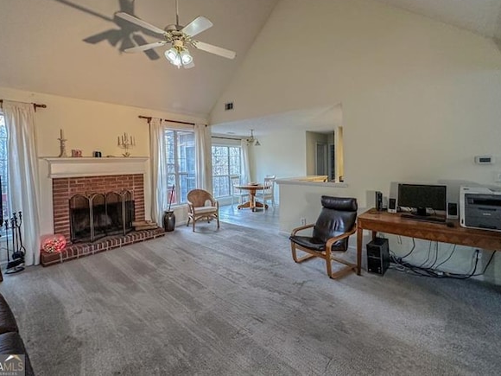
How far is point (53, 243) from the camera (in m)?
3.756
